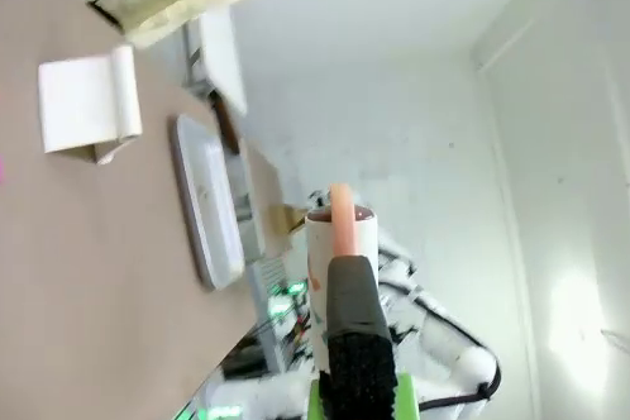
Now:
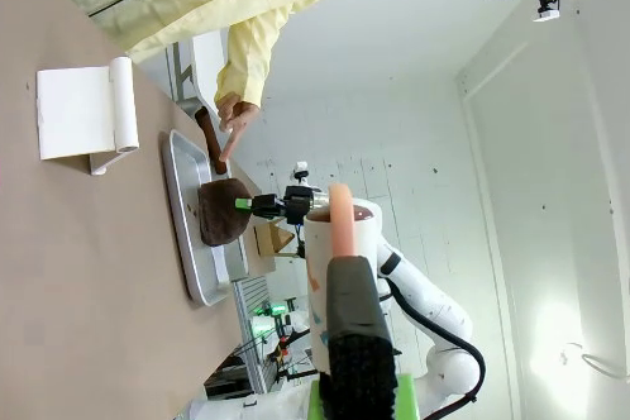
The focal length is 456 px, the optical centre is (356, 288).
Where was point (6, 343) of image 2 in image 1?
[15, 336]
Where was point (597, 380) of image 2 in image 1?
[615, 356]
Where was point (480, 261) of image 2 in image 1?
[496, 236]
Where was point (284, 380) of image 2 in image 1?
[301, 359]
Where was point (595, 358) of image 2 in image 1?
[613, 334]
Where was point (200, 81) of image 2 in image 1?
[210, 63]
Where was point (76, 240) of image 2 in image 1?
[84, 230]
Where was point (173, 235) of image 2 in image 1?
[184, 219]
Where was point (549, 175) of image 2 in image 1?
[565, 150]
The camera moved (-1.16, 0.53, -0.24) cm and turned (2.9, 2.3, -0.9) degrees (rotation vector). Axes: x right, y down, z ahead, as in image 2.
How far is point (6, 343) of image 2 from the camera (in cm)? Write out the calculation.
Match in image 1: (15, 336)
Lens distortion: too large to triangulate
Depth by eye ≈ 29.3 cm
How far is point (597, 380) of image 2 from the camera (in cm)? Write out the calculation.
Match in image 1: (615, 356)
Lens distortion: too large to triangulate
Depth by eye ≈ 303.9 cm
